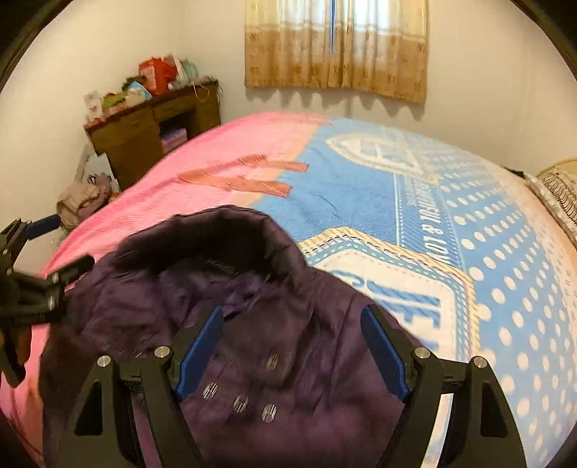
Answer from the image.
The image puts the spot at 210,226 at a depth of 23 centimetres.
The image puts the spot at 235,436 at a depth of 14 centimetres.
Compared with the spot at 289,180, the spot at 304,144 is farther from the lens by 16 centimetres.
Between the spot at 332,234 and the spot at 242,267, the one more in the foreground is the spot at 242,267.
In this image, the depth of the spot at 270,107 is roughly 167 centimetres.
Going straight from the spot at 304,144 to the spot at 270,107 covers 142 centimetres.
